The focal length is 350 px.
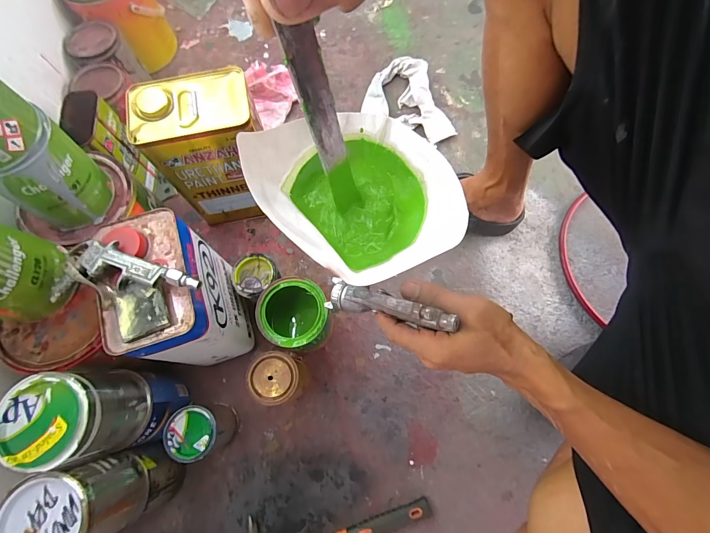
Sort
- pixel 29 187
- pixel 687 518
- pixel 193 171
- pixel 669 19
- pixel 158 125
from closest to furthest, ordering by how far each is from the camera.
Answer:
pixel 687 518 → pixel 669 19 → pixel 29 187 → pixel 158 125 → pixel 193 171

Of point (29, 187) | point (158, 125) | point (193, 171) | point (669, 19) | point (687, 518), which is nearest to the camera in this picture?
point (687, 518)

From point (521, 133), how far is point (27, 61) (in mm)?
830

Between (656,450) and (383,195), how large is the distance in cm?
29.3

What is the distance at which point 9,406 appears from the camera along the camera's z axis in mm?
380

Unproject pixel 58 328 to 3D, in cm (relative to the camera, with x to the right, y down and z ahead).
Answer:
(-38.6, 8.2, 45.3)

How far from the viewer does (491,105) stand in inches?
18.16

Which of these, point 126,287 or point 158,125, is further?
point 158,125

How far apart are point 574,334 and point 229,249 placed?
26.40 inches

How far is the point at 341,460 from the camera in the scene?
56.6 centimetres

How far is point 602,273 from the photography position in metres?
0.659

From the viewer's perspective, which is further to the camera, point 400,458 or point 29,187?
point 400,458

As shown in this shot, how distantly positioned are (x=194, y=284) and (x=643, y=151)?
0.470 meters

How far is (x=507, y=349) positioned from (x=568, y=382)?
0.058 meters

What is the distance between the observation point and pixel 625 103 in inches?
12.35

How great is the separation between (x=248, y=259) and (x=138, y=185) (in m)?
0.199

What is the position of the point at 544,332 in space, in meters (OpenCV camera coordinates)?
(0.347, 0.122, 0.627)

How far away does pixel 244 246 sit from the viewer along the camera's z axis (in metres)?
0.692

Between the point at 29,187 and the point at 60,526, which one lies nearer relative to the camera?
the point at 60,526

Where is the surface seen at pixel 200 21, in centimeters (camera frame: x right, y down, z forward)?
(-38.9, -61.5, 90.9)

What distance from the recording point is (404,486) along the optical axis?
0.549 m

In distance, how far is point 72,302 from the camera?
1.523ft

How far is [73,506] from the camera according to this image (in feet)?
1.223
